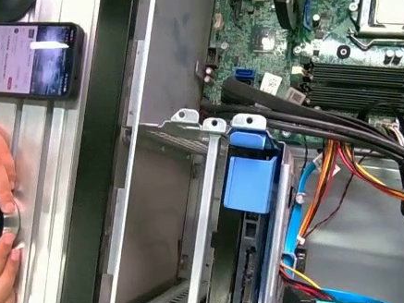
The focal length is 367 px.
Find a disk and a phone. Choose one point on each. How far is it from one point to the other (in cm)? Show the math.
Disk: at (244, 246), depth ≈ 18.7 cm
Phone: at (13, 58), depth ≈ 38.9 cm
Gap in the image plane ≈ 30.0 cm
Depth gap = 38.9 - 18.7 = 20.2 cm
Distance = sqrt(gap in the image plane^2 + depth gap^2) = sqrt(30.0^2 + 20.2^2) = 36.2 cm
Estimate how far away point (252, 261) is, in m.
0.19
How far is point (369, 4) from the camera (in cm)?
30.5
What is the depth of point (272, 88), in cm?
25.4
